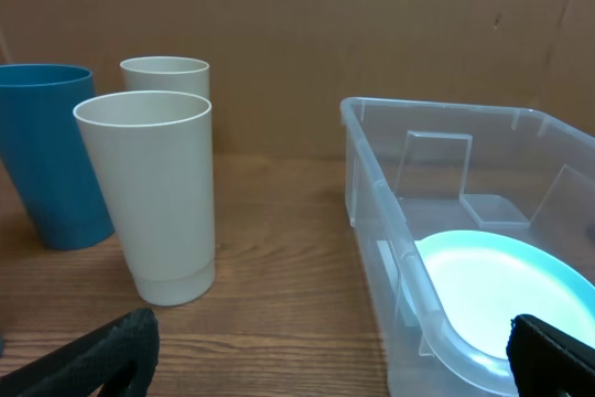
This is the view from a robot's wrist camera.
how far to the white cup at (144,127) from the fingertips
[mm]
About 191 mm from the white cup at (144,127).
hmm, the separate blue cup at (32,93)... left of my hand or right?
Going by the photo, left.
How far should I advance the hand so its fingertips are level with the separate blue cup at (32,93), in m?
Something like 0.215 m.
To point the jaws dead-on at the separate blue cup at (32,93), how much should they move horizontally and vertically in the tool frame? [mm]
Go 239 mm left and 25 mm up.
